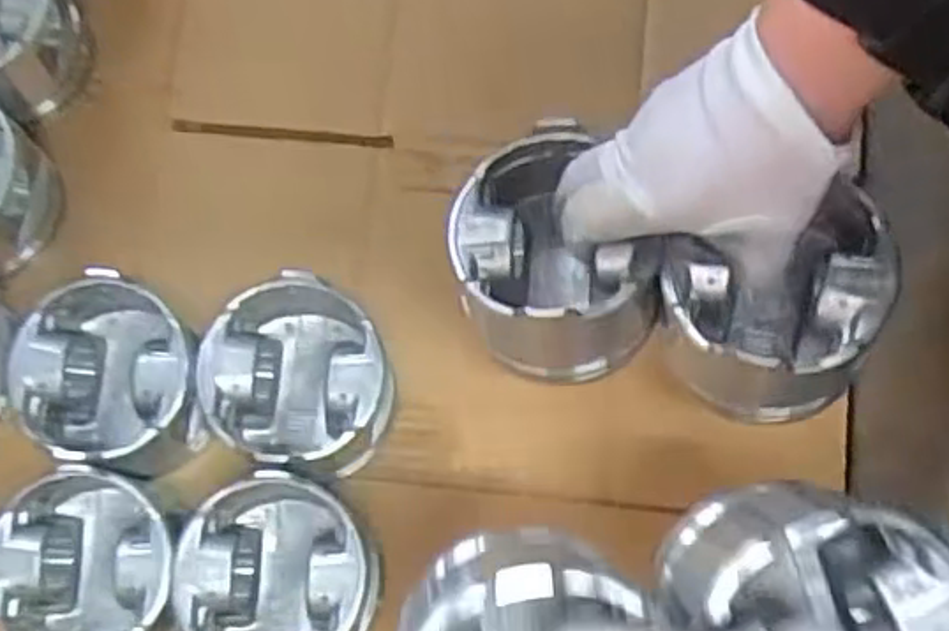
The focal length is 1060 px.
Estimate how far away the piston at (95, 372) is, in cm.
61.0
